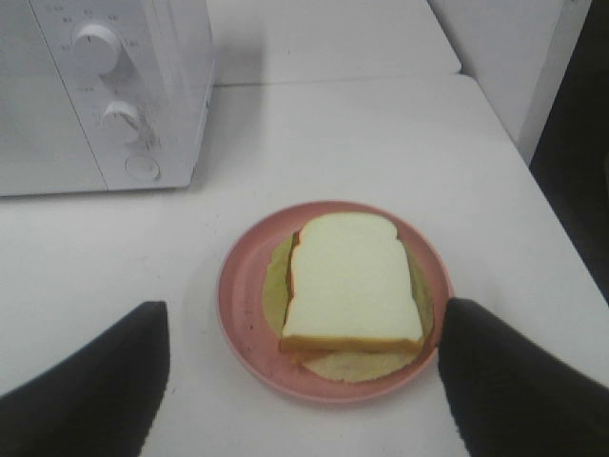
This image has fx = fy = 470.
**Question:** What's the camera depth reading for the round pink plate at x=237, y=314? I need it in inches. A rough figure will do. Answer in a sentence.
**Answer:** Along the camera's viewing axis, the round pink plate at x=237, y=314 is 17 inches out.

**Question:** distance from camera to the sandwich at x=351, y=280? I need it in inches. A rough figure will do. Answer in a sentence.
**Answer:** Measured from the camera, the sandwich at x=351, y=280 is 16 inches away.

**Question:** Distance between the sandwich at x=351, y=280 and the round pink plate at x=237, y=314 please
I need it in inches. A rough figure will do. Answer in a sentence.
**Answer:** The real-world distance between the sandwich at x=351, y=280 and the round pink plate at x=237, y=314 is approximately 4 inches.

